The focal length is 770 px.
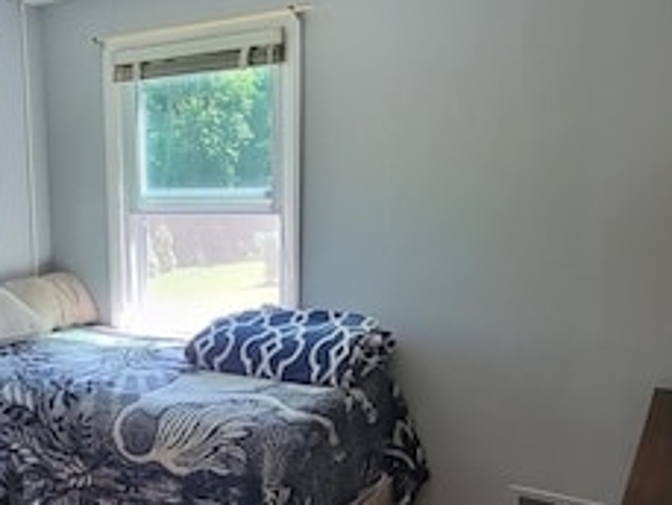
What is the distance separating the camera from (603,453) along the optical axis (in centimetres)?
280

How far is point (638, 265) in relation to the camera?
2.71 metres

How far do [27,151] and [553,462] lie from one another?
8.77ft

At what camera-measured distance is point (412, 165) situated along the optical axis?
2986 millimetres

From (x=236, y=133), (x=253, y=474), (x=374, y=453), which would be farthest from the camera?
(x=236, y=133)

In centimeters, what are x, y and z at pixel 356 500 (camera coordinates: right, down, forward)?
(6, 86, 266)

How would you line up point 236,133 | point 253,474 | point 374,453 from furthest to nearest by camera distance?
point 236,133 → point 374,453 → point 253,474

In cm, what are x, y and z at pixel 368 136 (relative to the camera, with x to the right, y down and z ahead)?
(10, -44, 305)

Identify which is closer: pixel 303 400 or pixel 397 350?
pixel 303 400

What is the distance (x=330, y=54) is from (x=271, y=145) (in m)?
0.43

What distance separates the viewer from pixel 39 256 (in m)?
3.68

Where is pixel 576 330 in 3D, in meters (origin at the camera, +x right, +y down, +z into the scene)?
(0.79, 0.27, 2.81)

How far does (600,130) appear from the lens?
2735mm

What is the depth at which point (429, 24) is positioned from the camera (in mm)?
2927

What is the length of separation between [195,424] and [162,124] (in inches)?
64.4

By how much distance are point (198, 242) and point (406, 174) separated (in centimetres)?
104

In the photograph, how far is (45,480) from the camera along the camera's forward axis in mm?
2563

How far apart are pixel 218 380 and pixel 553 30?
163 cm

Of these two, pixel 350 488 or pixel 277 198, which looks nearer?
pixel 350 488

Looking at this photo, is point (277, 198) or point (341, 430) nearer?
point (341, 430)

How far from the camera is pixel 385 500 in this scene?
2.90m

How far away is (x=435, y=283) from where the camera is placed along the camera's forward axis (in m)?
2.99

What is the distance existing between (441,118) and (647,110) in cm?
64
